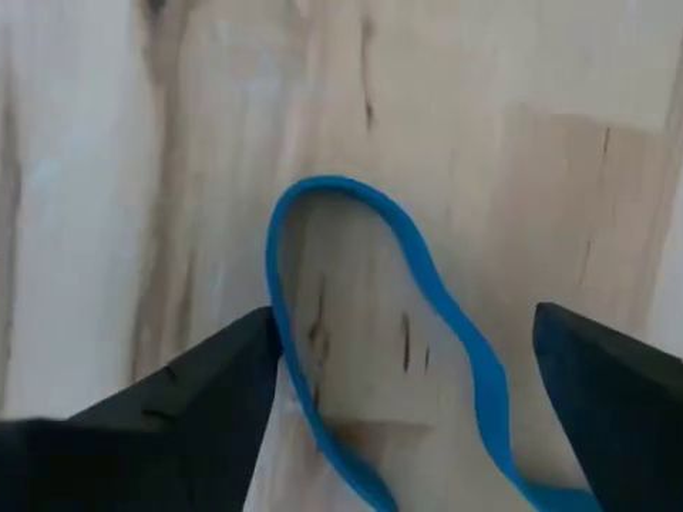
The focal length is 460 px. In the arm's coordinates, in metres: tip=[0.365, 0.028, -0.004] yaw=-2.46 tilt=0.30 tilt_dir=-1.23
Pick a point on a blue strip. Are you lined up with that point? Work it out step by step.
Blue strip: pixel (366, 488)
Going straight down, the gripper lands at: (406, 329)
Error right in the image ≈ -0.011 m
Error up in the image ≈ -0.040 m
Image right, in the arm's axes = (cos(yaw), sin(yaw)) = (cos(-2.46), sin(-2.46)) = (-0.777, -0.630)
Image up, in the arm's axes = (-sin(yaw), cos(yaw)) = (0.630, -0.777)
Move = error right * image right + error up * image up = -0.011 * (-0.777, -0.630) + (-0.040) * (0.630, -0.777) = (-0.017, 0.038) m
Goal = tip + move = (0.365, 0.028) + (-0.017, 0.038) = (0.348, 0.066) m
Distance to move = sqrt((-0.017)^2 + 0.038^2) = 0.042 m
Lined up (within 0.02 m)? 0.042 >= 0.02, so no
